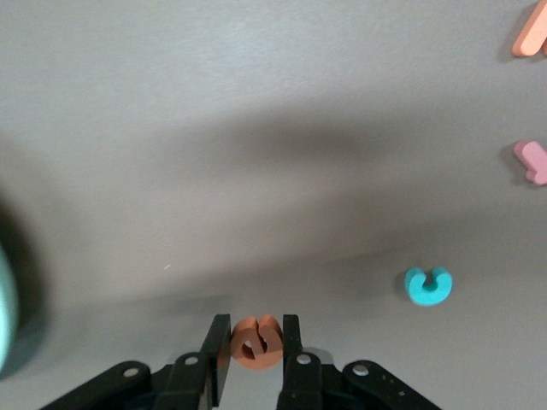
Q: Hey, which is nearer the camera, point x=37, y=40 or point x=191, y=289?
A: point x=37, y=40
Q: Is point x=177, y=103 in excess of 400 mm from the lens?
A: nope
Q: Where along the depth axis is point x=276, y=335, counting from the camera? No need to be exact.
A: 150 mm
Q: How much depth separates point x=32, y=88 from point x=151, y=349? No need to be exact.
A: 53 mm
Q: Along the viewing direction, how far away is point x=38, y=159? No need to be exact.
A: 177 mm
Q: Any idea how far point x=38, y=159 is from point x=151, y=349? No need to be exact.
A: 135 mm
